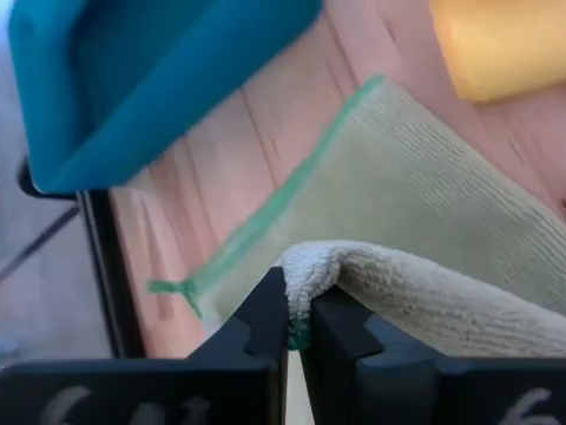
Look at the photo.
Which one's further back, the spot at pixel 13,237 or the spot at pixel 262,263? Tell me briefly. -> the spot at pixel 13,237
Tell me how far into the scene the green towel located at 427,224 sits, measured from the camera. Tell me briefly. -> Approximately 190 mm.
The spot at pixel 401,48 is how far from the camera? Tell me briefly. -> 199 mm.
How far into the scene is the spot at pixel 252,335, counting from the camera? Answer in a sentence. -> The spot at pixel 252,335 sits about 65 mm away.
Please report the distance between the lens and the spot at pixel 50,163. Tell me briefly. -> Looks like 296 mm.
